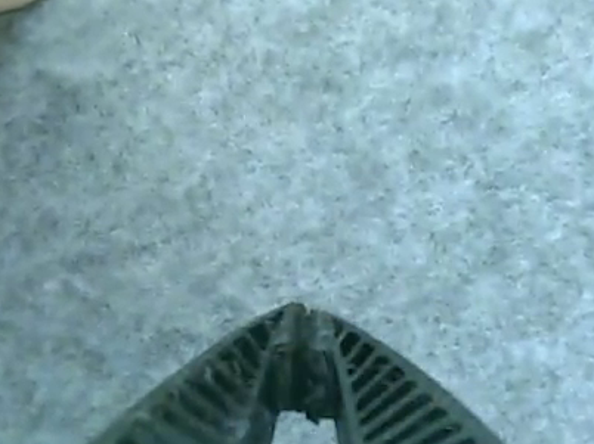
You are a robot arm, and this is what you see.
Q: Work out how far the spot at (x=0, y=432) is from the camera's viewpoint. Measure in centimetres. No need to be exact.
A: The spot at (x=0, y=432) sits 16 cm from the camera.
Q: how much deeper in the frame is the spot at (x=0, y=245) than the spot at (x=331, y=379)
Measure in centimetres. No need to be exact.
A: Along the optical axis, the spot at (x=0, y=245) lies beyond the spot at (x=331, y=379) by 6 cm.
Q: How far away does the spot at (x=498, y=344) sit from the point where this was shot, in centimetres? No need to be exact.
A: From where the picture was taken, the spot at (x=498, y=344) is about 14 cm away.
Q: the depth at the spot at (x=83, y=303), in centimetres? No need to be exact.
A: Seen from the camera, the spot at (x=83, y=303) lies at a depth of 16 cm.
